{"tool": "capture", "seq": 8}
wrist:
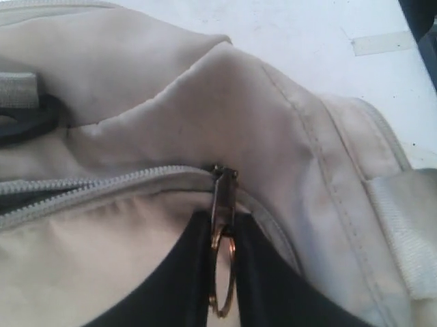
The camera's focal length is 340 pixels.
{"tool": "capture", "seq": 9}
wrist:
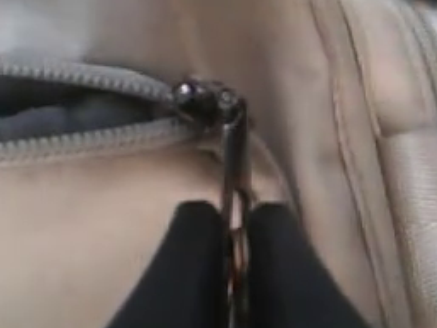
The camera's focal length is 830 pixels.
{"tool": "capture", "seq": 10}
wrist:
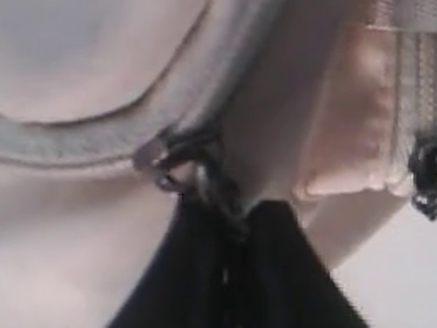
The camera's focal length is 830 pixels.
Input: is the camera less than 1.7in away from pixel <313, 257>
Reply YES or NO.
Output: NO
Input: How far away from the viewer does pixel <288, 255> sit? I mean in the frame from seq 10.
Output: 3.9in
